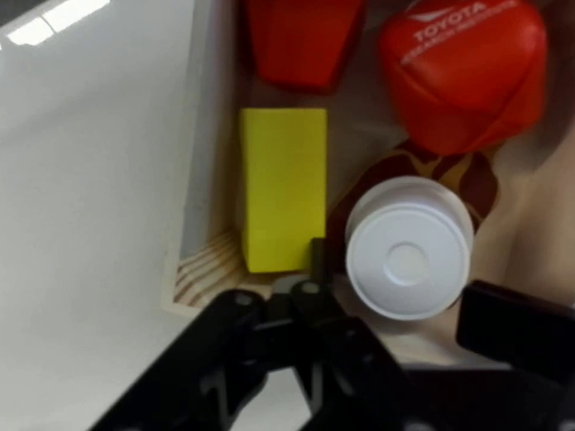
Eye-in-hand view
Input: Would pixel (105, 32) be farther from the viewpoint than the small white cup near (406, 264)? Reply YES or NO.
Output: YES
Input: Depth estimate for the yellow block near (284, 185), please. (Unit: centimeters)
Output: ~15.6 centimeters
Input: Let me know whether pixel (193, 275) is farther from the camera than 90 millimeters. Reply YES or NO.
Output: YES
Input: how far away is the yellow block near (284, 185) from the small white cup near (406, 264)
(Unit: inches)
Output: ~2.0 inches
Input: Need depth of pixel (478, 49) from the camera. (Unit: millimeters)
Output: ~129 millimeters
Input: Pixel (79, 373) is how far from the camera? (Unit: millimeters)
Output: ~236 millimeters
